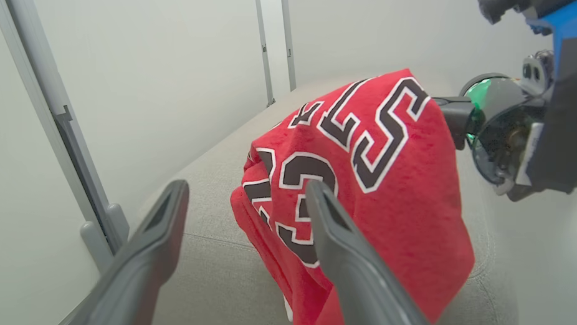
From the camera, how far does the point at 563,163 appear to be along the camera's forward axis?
14.4 cm

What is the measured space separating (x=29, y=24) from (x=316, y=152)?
2.176 ft

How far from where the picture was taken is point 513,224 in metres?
0.85

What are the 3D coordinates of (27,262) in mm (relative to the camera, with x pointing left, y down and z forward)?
(515, 199, 538)

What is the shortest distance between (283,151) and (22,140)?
597 mm

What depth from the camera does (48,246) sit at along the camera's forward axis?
578mm

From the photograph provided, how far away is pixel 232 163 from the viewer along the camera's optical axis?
56.4cm

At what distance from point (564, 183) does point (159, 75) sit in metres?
0.89

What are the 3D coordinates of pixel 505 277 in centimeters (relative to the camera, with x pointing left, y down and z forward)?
(-22.8, 12.1, 33.5)

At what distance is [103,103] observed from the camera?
68.5 centimetres

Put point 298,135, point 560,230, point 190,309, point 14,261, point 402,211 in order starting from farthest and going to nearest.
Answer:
point 560,230 → point 14,261 → point 190,309 → point 298,135 → point 402,211

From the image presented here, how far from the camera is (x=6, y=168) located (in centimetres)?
49.9

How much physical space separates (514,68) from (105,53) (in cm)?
125.7

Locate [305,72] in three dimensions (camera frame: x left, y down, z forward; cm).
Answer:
(-7.1, -39.3, 134.7)

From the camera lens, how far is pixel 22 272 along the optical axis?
1.737 feet

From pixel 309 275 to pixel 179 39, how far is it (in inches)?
35.08

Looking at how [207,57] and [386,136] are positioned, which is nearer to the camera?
[386,136]

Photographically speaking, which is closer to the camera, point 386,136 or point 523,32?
point 386,136

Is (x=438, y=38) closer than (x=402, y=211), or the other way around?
(x=402, y=211)

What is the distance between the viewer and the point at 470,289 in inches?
12.37

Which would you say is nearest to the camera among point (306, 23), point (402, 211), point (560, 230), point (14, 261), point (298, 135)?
point (402, 211)

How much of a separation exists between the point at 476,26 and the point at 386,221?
1.17m

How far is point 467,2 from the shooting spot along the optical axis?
1.05 metres
